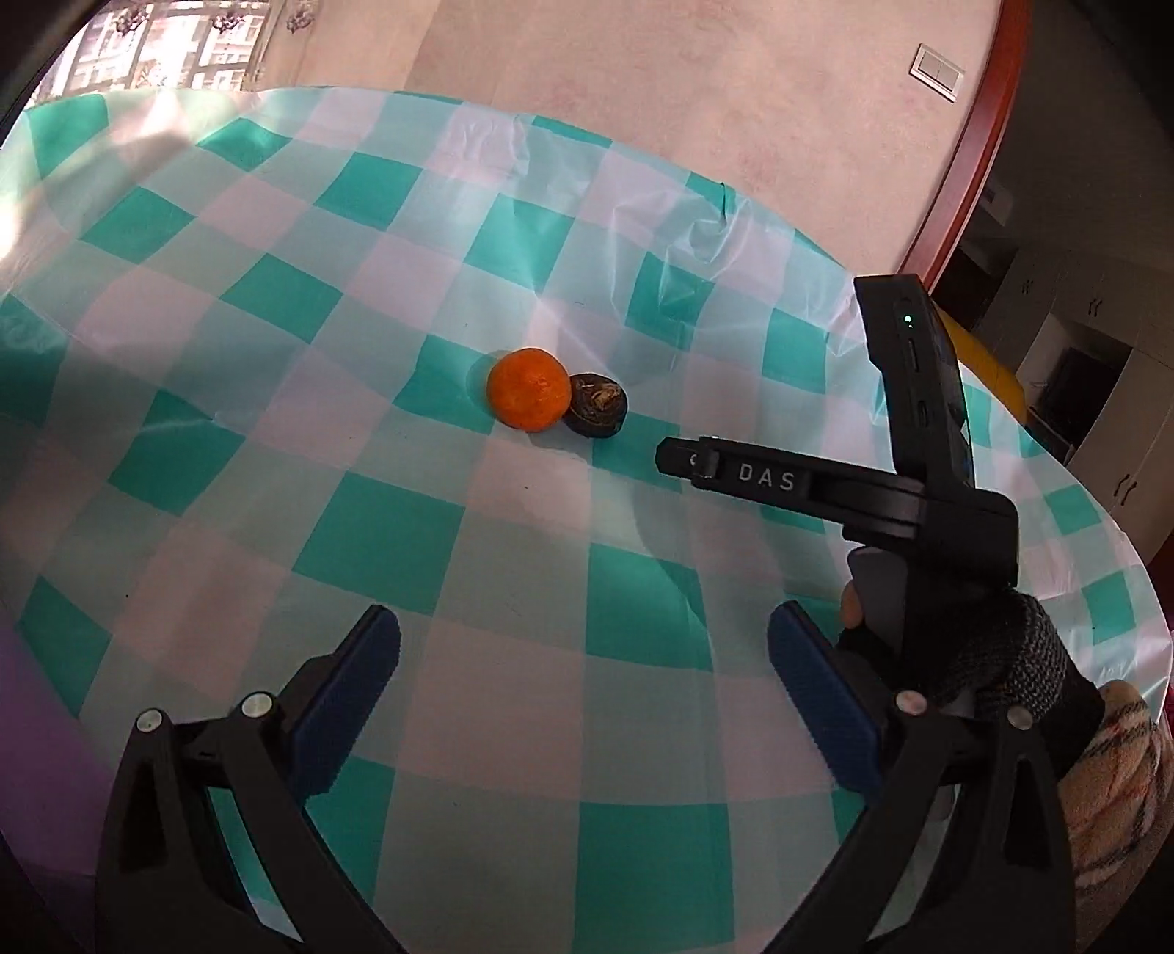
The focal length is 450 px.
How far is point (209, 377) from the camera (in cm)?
14.9
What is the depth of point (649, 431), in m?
0.283
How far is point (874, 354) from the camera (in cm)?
13.6
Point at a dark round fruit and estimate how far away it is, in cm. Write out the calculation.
Location: (596, 412)
Opposite edges: (591, 436), (601, 376)
Apparent size = √((601 - 591)² + (436 - 376)²) = 61 px
Physical size ≈ 3.7 cm
Depth = focal length · physical size / apparent size = 450 · 3.7 / 61 = 27.3 cm
